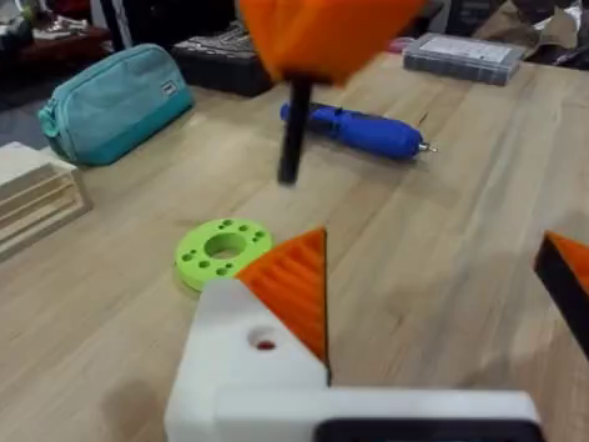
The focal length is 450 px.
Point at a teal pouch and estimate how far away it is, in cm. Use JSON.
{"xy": [109, 108], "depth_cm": 57.1}
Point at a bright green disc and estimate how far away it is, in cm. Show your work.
Pixel: (225, 242)
Edge pixels: (177, 270), (264, 227)
Apparent size = √((264 − 177)² + (270 − 227)²) = 97 px
Physical size ≈ 8.9 cm
Distance from the camera = focal length × physical size ÷ apparent size = 450 × 8.9 ÷ 97 = 41.3 cm
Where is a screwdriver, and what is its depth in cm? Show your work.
Pixel: (381, 136)
Edge pixels: (367, 151), (375, 116)
Apparent size = √((375 − 367)² + (151 − 116)²) = 36 px
Physical size ≈ 4.5 cm
Distance from the camera = focal length × physical size ÷ apparent size = 450 × 4.5 ÷ 36 = 56.2 cm
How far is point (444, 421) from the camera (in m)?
0.098
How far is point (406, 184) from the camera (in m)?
0.535
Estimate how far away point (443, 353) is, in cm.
34.7
